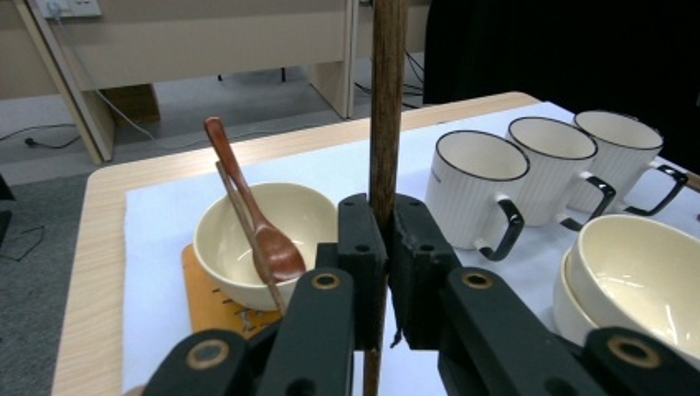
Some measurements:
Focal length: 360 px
Q: Camera distance of the spot at [477, 243]? I need it in meters.
A: Relative to the camera, the spot at [477, 243] sits at a depth of 0.35 meters.
Q: Find the distance between the spot at [509, 188] and the camera. I need it in meters.
A: The spot at [509, 188] appears at a camera distance of 0.32 meters.
Q: Which is nearer in depth, the spot at [314, 213] or the spot at [96, 35]?
A: Measured from the camera, the closer of the spot at [314, 213] and the spot at [96, 35] is the spot at [314, 213].
Q: Kindly provide the distance between the spot at [228, 58] and the spot at [314, 213]. I need it in meters.
A: The vector from the spot at [228, 58] to the spot at [314, 213] has a length of 1.45 meters.
Q: Can you measure the spot at [118, 23] to the spot at [509, 188]? I need it in meters.
A: The distance from the spot at [118, 23] to the spot at [509, 188] is 1.54 meters.
Q: In three-dimensional space, how far apart are the spot at [60, 312] and the spot at [96, 35]? I need it in meters.
A: A straight line from the spot at [60, 312] to the spot at [96, 35] would be 0.98 meters long.
Q: Between the spot at [228, 58] and the spot at [118, 23], what's closest to the camera?
A: Between the spot at [118, 23] and the spot at [228, 58], the nearer to the camera turns out to be the spot at [118, 23].
